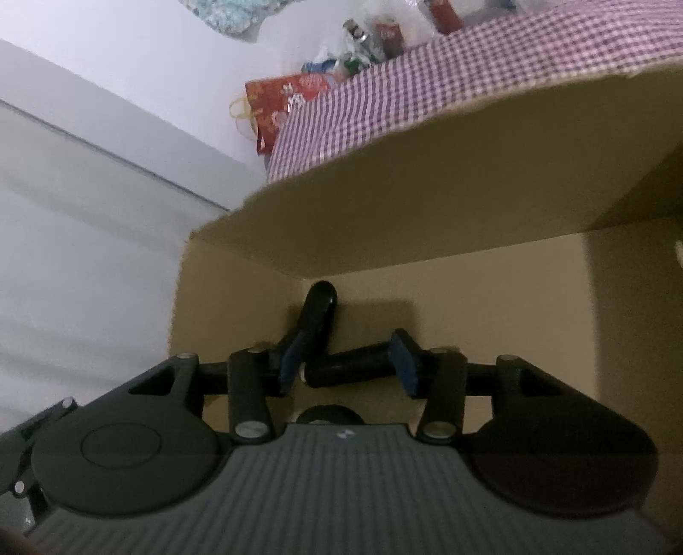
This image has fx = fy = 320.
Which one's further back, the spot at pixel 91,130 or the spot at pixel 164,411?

The spot at pixel 91,130

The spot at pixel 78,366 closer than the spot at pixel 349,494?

No

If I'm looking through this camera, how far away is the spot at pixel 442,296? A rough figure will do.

21 centimetres

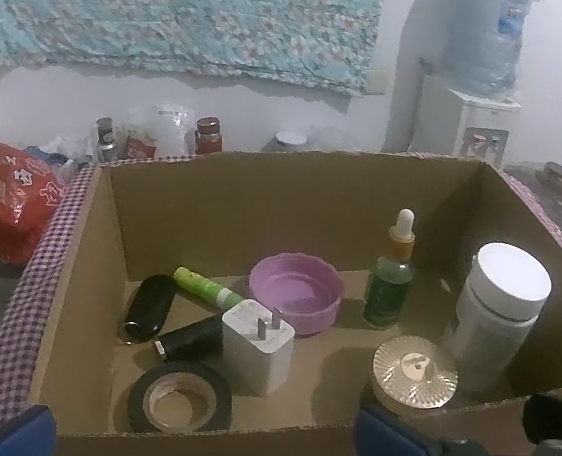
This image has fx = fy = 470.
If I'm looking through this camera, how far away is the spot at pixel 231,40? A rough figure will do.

135 centimetres

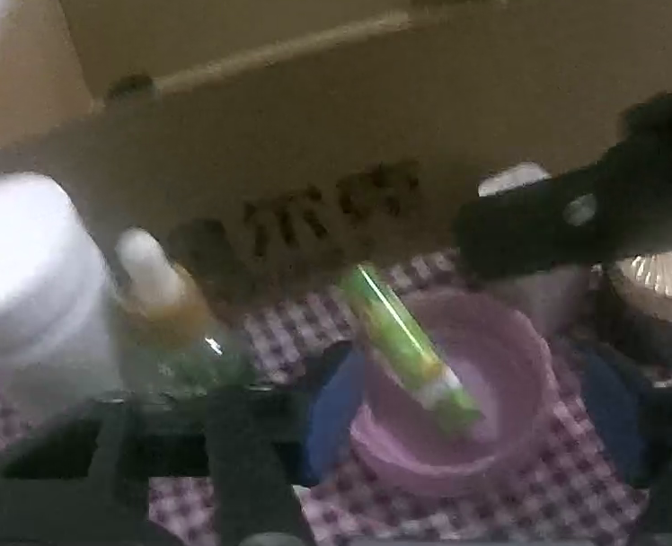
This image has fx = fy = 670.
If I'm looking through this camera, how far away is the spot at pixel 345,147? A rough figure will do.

23 centimetres

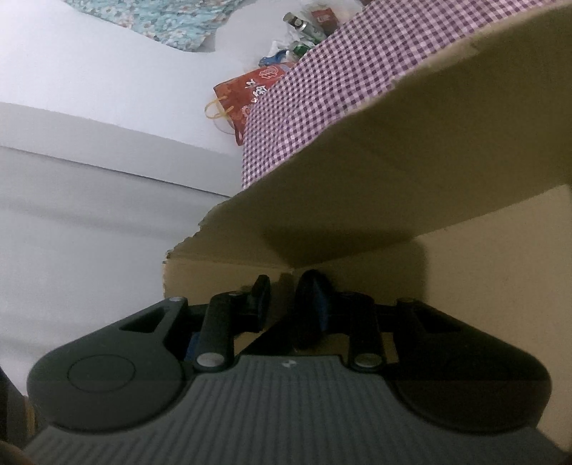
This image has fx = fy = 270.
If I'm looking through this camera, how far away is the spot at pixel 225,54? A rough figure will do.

107 centimetres

